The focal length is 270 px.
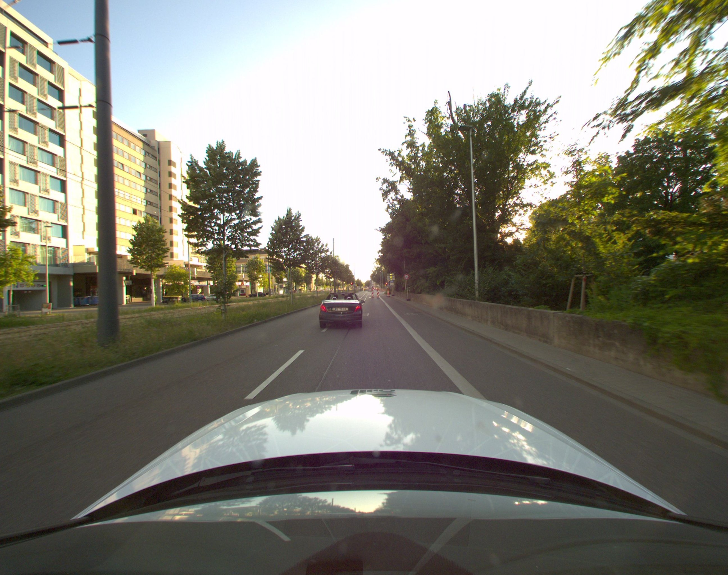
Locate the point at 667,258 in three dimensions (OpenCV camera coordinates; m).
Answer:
(7.15, -0.66, 6.52)

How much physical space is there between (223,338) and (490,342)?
7892 mm

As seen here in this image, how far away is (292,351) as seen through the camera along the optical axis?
21.9 feet

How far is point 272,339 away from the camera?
26.8 ft

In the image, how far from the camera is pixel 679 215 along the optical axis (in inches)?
225

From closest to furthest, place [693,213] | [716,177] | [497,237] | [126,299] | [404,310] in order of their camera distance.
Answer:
1. [716,177]
2. [693,213]
3. [497,237]
4. [404,310]
5. [126,299]

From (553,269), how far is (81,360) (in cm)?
1238

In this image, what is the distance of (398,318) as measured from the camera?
1368 cm

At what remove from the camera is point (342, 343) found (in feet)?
25.1

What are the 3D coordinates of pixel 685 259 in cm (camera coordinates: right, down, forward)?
(624, -52, 538)

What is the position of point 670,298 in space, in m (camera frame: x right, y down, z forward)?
(6.09, 0.24, 5.51)

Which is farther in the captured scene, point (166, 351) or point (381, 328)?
point (381, 328)

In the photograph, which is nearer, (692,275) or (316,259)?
(692,275)

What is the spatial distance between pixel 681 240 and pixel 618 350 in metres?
3.03

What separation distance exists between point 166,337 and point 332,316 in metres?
4.87

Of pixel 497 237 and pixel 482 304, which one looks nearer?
pixel 482 304

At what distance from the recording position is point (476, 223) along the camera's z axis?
43.7 ft

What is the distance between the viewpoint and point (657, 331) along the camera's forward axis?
12.8 ft

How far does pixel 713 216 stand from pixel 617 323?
303 cm

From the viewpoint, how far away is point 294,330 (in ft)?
32.9

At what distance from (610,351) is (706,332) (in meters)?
1.53

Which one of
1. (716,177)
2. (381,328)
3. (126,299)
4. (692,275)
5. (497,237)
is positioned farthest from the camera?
(126,299)

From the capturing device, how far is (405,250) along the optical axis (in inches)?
1152
